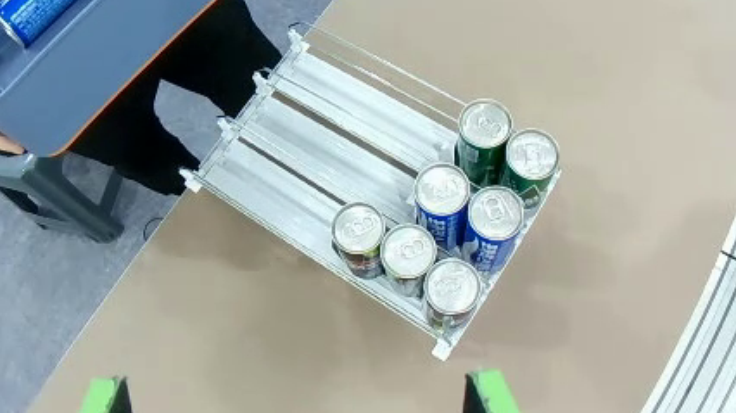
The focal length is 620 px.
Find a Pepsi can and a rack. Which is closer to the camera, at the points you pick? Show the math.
Pepsi can: at (494, 215), depth ≈ 53.9 cm
Rack: at (341, 127), depth ≈ 75.4 cm
Depths: 53.9 < 75.4
Closer: Pepsi can
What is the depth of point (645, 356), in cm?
59.1
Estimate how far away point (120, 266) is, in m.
1.752
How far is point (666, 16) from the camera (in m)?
0.715
